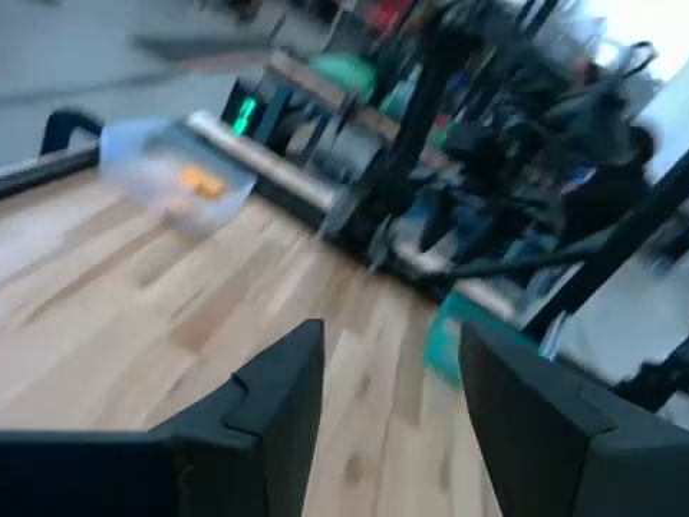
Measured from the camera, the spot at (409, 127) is 0.737 meters away.
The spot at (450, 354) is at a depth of 0.660 meters.
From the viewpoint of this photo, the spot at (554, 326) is 0.774 meters away.
